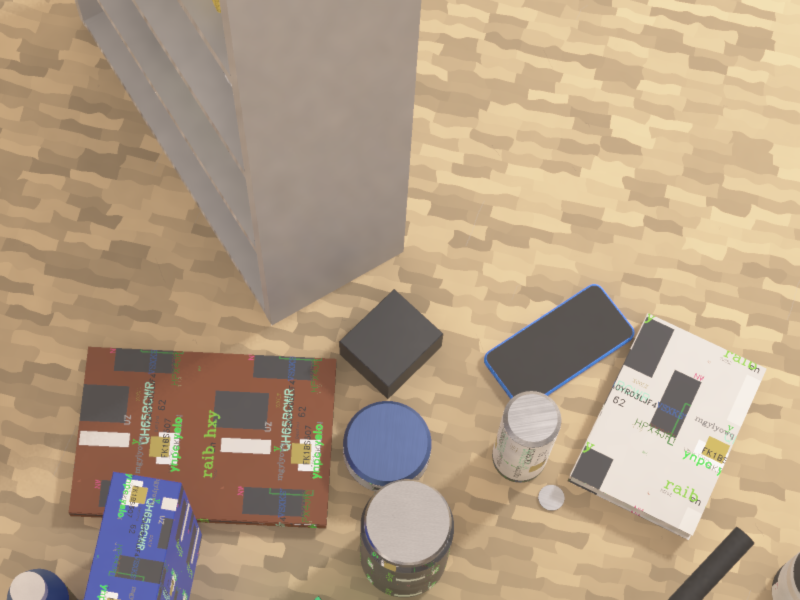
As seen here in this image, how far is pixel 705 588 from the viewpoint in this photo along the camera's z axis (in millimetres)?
1443

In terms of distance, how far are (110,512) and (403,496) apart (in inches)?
10.06

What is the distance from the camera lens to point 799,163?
172.0cm

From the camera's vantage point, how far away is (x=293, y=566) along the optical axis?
1554 mm

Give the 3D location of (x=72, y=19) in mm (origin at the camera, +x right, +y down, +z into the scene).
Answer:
(-353, -302, 1760)

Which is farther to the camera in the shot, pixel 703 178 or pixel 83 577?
pixel 703 178

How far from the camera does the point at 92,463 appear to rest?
157.2 cm

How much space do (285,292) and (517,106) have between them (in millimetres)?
344

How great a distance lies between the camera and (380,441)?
1564 millimetres

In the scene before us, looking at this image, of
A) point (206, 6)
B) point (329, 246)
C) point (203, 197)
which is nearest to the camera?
point (206, 6)

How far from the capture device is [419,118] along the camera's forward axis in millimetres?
1728

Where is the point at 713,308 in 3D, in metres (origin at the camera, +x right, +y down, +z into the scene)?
(0.318, 0.009, 1.659)

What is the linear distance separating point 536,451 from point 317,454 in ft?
0.745

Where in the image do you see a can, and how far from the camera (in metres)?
(526, 436), 1.467 metres

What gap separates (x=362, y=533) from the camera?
1.443m

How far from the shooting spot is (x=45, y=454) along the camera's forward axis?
1.587 metres

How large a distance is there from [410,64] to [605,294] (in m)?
0.443

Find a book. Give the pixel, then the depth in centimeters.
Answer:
[209,432], 158.6 centimeters

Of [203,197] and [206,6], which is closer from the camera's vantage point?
[206,6]
